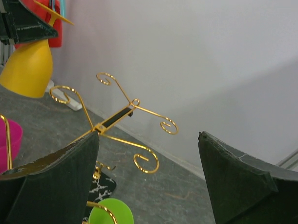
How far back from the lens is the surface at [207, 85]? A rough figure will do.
62 centimeters
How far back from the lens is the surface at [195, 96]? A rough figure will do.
65 centimeters
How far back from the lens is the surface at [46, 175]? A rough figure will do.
7 centimeters
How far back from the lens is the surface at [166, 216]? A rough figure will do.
58 centimeters
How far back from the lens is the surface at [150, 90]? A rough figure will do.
69 centimeters
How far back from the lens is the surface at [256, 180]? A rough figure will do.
7 centimeters
